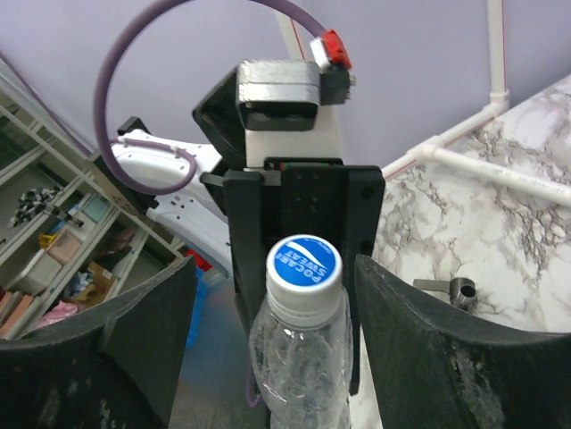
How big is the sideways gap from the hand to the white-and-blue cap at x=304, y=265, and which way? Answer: Just about 1.2 cm to the right.
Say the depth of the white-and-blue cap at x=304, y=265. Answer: About 13.4 cm.
